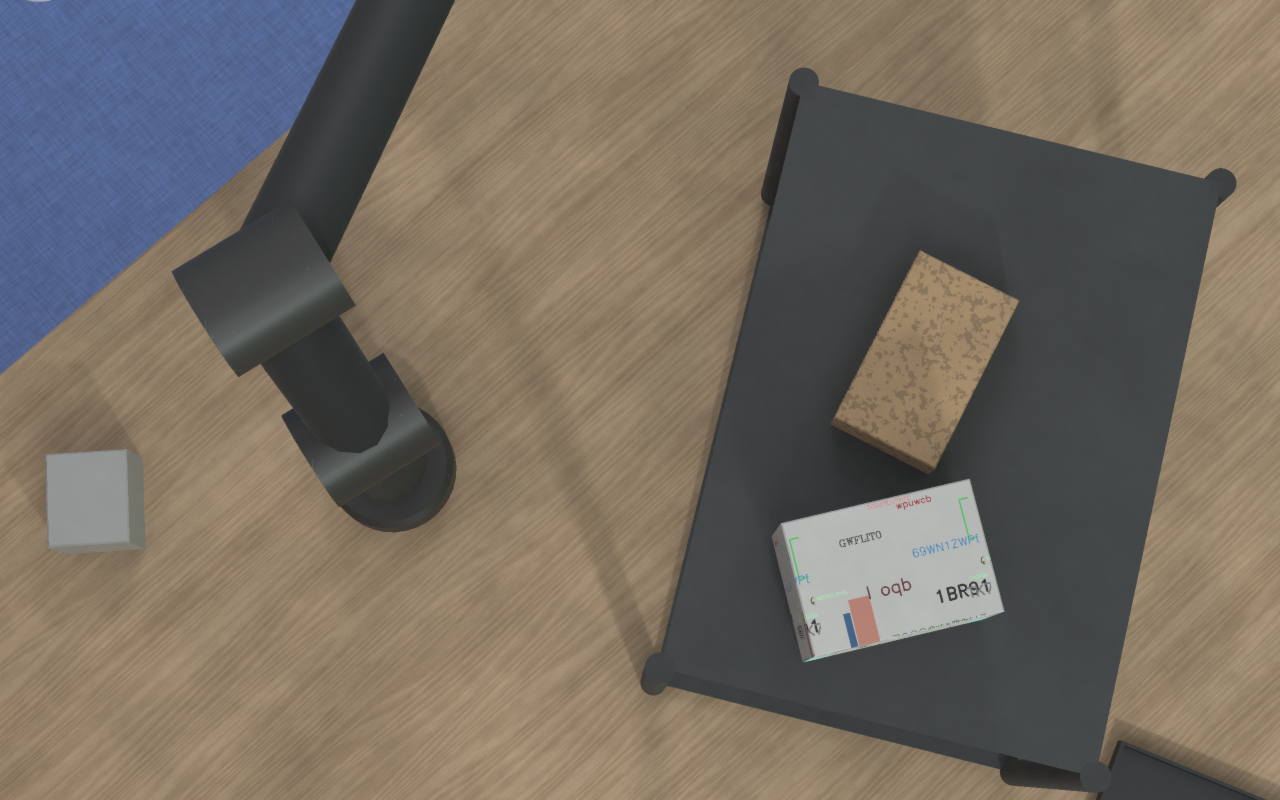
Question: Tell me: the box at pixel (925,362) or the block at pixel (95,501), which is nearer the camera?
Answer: The box

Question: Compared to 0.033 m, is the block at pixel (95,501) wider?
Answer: Yep

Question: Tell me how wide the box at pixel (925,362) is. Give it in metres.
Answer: 0.06 m

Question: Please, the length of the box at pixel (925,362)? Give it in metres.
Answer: 0.11 m

